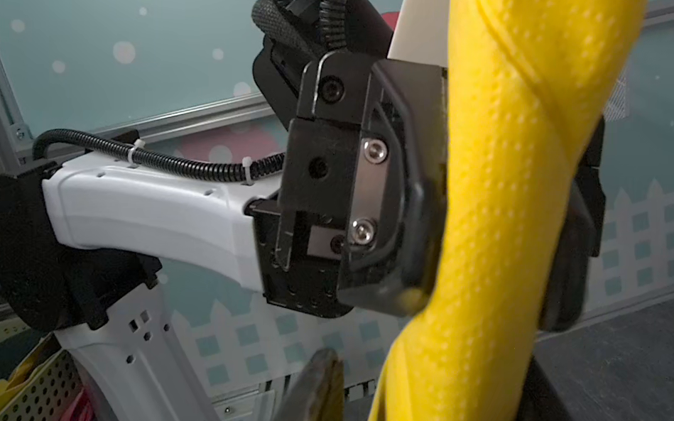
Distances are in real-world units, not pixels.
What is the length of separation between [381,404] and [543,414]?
29 millimetres

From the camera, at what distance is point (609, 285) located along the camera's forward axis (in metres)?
0.79

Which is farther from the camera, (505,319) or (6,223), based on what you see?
(6,223)

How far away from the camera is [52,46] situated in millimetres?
669

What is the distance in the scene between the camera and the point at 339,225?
163 millimetres

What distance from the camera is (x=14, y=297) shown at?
1.297 feet

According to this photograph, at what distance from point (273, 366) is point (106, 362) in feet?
1.46

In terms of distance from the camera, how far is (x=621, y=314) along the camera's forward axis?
0.71m

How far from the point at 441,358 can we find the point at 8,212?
0.38 m

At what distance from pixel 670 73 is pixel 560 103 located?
804mm

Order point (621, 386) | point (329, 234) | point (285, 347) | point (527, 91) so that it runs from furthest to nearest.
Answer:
point (285, 347) > point (621, 386) > point (329, 234) > point (527, 91)

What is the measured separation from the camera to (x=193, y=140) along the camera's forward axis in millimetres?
709

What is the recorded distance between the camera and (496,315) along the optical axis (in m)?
0.07

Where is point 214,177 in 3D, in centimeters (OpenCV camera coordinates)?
(-7.5, -2.3, 32.8)

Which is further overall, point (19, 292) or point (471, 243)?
point (19, 292)

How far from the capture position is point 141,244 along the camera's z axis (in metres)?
0.35

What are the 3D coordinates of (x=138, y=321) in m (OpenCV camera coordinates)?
(-0.145, 0.073, 0.424)

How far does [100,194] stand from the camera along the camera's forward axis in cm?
35.1

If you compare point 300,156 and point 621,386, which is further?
point 621,386

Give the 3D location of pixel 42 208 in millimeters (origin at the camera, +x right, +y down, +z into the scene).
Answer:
(-192, -7, 369)

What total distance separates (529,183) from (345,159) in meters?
0.09

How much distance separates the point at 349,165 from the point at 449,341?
8.6 cm

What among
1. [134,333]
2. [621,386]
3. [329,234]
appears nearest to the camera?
[329,234]
